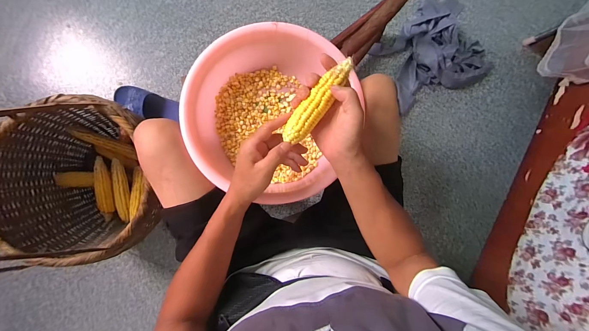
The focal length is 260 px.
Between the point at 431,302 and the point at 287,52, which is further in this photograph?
the point at 287,52

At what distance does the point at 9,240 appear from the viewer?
579 mm

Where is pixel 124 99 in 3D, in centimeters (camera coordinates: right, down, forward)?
(-53.5, -20.8, 81.1)

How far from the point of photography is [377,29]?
1.891 ft

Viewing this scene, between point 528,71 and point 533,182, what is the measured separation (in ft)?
1.723

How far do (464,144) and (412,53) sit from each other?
400 mm

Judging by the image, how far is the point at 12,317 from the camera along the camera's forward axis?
30.84 inches

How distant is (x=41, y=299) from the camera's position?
2.628 feet

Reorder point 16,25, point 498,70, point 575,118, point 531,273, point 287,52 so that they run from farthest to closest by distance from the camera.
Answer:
point 498,70 → point 16,25 → point 575,118 → point 531,273 → point 287,52

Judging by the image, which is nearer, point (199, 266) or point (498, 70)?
point (199, 266)

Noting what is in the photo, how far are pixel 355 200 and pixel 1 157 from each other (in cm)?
81.3

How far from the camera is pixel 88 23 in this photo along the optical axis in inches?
33.72

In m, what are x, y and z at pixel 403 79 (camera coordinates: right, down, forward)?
(0.398, -0.314, 0.938)

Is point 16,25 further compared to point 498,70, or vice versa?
point 498,70

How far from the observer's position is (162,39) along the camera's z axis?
879 millimetres

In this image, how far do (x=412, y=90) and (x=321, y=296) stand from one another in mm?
850

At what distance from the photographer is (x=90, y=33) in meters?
0.855

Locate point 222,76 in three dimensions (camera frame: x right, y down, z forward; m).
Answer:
(-0.146, -0.182, 0.524)

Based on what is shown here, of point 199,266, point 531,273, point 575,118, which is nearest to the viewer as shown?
point 199,266

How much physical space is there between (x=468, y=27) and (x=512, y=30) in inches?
7.42

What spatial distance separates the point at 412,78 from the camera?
939 mm

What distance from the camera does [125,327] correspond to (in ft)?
2.761

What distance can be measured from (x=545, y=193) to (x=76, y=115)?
132.3 centimetres
